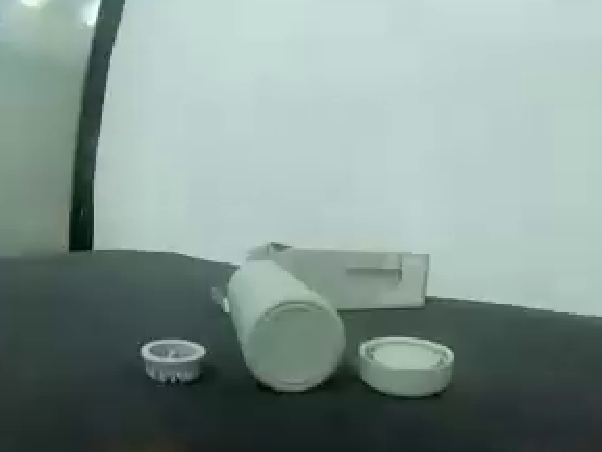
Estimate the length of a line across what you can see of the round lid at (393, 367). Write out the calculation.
Real span ≈ 6.0 cm
Endpoints: (357, 367), (453, 367)
Apparent span = 453 - 357 = 96 px
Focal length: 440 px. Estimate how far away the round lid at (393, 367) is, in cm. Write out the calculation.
Depth = focal length · real span / apparent span = 440 · 6.0 / 96 = 27.5 cm
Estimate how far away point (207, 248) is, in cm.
82.4
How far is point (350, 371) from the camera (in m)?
0.295
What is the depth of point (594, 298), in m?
0.538
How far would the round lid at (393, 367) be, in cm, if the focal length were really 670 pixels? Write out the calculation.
Depth = focal length · real span / apparent span = 670 · 6.0 / 96 = 41.9 cm
